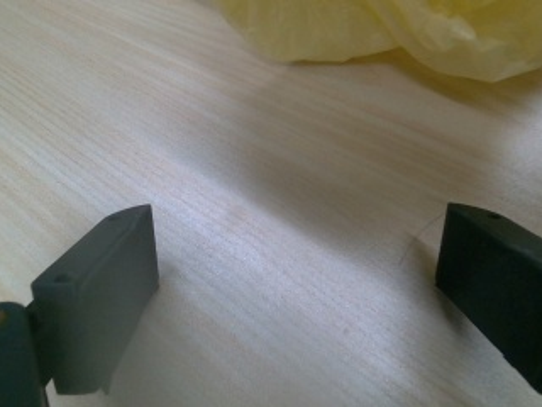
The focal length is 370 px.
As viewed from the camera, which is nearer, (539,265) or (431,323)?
(539,265)

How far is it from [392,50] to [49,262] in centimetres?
14.6

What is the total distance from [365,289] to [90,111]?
0.113 m

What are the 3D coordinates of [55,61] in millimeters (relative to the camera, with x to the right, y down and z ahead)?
(-87, -57, 145)

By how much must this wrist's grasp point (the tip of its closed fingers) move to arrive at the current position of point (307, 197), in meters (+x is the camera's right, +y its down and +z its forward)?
(0.005, -0.008, 0.004)

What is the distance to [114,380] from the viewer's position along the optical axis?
91mm

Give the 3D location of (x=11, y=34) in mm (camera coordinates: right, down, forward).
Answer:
(-110, -72, 153)

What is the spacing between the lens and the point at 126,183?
118 mm

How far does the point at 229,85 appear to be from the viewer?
0.140 meters

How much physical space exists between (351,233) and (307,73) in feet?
0.223

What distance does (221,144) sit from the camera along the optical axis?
12.6cm

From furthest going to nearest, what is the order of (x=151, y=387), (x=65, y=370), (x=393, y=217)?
(x=393, y=217), (x=151, y=387), (x=65, y=370)

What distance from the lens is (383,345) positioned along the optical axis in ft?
0.315

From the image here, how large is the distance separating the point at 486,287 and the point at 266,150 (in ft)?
0.250

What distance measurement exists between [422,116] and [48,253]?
0.132 m

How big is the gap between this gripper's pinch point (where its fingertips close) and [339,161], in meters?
0.028

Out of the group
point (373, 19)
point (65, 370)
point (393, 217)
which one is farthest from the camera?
point (373, 19)

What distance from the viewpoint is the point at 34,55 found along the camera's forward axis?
147 millimetres

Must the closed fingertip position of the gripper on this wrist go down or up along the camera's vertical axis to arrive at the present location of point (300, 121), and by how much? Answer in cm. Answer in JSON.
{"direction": "up", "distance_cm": 3.6}

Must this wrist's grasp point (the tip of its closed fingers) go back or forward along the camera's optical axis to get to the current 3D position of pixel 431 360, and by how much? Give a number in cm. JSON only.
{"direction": "back", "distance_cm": 1.8}

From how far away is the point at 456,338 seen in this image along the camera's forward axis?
9.7cm

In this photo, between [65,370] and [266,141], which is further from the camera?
[266,141]

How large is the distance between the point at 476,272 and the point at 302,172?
0.198 ft

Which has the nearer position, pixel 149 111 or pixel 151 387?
pixel 151 387

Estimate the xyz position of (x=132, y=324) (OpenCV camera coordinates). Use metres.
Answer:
(-0.030, 0.027, 0.080)

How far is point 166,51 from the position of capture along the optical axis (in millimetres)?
148

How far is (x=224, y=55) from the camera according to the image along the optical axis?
0.147m
